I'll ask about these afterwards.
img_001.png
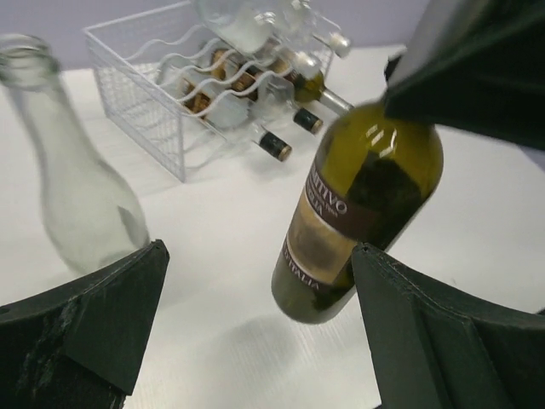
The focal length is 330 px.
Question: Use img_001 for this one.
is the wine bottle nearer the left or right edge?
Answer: Right

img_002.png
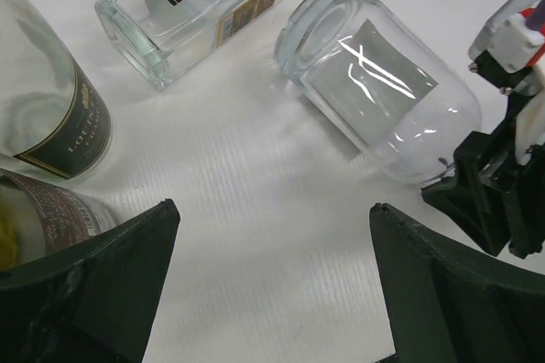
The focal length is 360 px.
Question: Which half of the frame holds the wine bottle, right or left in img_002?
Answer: Left

